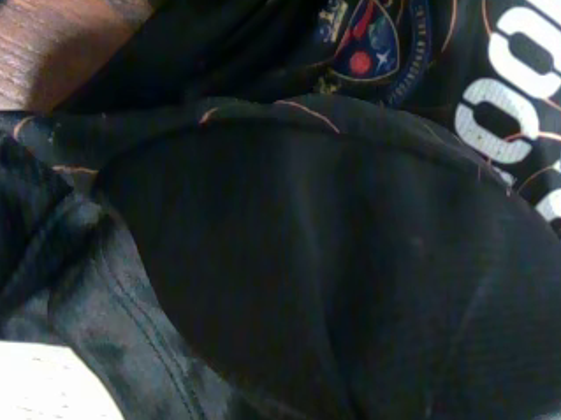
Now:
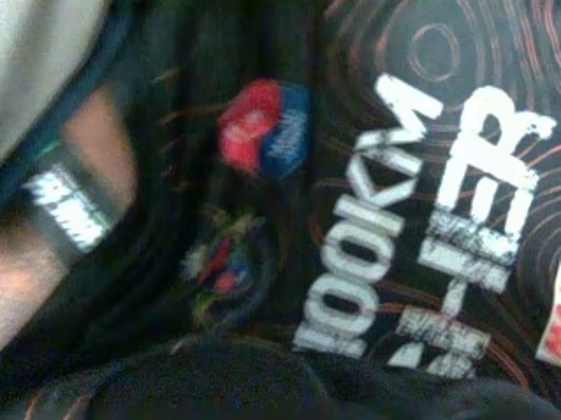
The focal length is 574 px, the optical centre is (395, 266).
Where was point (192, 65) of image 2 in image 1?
out of view
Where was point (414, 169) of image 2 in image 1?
out of view
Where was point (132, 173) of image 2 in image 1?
out of view
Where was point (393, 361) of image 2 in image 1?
[540, 207]
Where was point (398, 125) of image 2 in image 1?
out of view
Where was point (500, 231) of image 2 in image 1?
out of view
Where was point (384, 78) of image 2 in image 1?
out of view
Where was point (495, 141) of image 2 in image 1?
out of view
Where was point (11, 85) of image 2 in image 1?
out of view
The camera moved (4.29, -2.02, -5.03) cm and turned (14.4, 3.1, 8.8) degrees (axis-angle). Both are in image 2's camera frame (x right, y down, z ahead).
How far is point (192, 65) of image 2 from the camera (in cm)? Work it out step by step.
Match in image 1: out of view, so can't triangulate
Depth by eye ≈ 21.8 cm
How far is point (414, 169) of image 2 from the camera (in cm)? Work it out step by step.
Match in image 1: out of view, so can't triangulate
Depth by eye ≈ 26.5 cm
